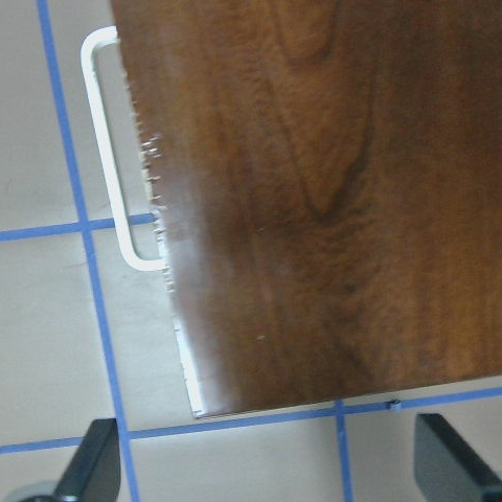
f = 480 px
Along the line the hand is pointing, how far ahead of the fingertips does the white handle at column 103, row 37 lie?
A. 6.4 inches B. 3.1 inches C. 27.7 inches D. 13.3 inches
D
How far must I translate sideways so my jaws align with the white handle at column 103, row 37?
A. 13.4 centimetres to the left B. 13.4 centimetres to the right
A
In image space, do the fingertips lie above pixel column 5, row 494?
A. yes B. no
A
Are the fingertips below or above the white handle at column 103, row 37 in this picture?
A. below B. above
A
